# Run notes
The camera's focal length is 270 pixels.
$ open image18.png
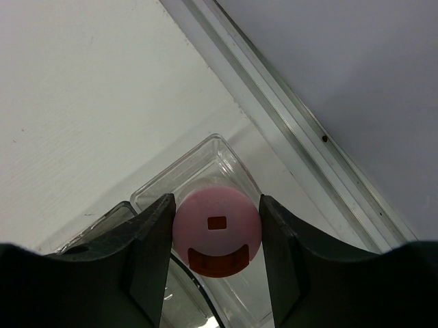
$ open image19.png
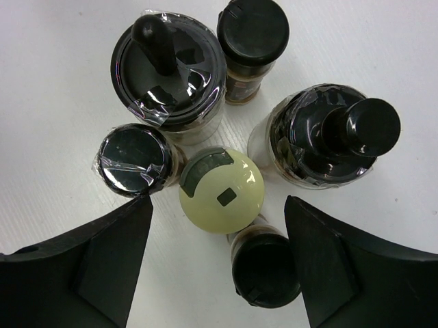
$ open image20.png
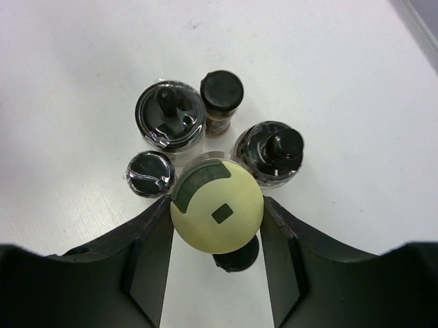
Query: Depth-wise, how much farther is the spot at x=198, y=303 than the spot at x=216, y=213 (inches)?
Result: about 7.1 inches
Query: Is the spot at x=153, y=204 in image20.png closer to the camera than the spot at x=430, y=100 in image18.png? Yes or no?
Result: yes
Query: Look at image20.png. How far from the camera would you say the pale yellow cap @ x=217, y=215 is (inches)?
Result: about 5.2 inches
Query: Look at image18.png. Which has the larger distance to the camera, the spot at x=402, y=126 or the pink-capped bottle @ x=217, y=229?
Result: the spot at x=402, y=126
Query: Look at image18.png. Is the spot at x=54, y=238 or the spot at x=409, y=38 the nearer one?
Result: the spot at x=409, y=38
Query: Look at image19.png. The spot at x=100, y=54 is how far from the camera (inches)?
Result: about 9.8 inches
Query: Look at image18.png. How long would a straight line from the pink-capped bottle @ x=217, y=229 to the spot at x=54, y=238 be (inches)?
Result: about 7.8 inches
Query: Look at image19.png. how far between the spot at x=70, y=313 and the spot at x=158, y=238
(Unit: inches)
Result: about 7.0 inches
